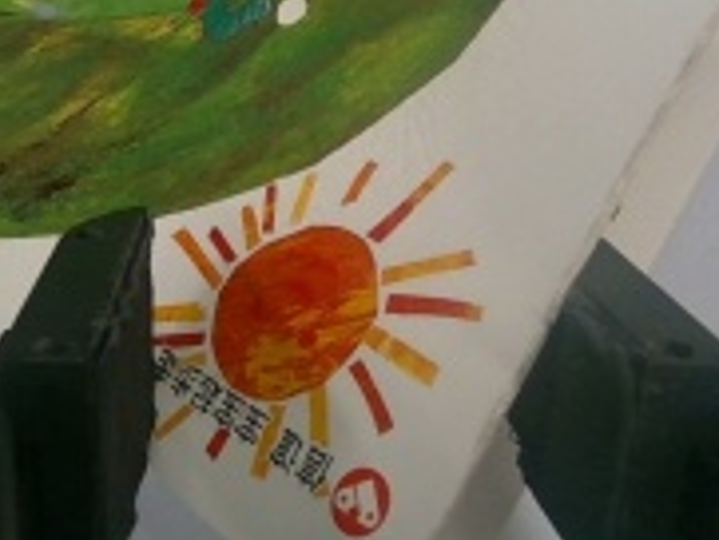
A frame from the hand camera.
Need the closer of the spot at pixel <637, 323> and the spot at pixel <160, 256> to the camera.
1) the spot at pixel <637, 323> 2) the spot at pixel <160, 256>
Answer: 1
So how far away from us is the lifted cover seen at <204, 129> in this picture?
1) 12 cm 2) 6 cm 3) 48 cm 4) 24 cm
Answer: 1
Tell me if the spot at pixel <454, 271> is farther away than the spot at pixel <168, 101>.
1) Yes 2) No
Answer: 2
